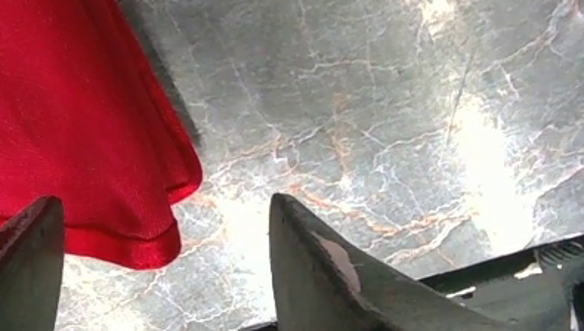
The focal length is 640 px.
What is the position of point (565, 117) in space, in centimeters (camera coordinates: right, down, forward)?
(6.5, -1.2, 16.9)

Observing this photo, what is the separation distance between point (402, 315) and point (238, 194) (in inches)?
3.68

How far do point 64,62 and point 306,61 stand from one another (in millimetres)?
56

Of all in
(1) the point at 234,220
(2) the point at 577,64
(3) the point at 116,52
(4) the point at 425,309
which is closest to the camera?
(4) the point at 425,309

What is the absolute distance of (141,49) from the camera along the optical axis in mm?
144

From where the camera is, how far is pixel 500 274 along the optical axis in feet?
0.667

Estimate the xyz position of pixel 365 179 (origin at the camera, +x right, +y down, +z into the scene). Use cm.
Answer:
(1.8, 0.4, 17.5)

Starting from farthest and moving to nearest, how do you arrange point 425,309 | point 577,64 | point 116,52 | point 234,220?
point 234,220, point 577,64, point 116,52, point 425,309

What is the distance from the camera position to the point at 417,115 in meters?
0.164

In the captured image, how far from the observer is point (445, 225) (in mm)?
188

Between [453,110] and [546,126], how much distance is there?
0.024m

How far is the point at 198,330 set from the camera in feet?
0.684

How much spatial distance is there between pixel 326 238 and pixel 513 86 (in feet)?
0.229

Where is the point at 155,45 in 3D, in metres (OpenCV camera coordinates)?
(-0.031, -0.028, 0.144)

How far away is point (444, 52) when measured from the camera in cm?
15.4

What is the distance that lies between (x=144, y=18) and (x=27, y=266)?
0.209 feet

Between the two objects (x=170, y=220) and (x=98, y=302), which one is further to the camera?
(x=98, y=302)

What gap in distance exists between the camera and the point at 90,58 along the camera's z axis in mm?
136

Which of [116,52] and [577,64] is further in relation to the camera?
[577,64]

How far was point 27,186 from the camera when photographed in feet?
0.530

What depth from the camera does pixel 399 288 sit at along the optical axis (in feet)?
0.318

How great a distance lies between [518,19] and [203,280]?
0.361ft

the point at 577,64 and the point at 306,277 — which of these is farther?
the point at 577,64
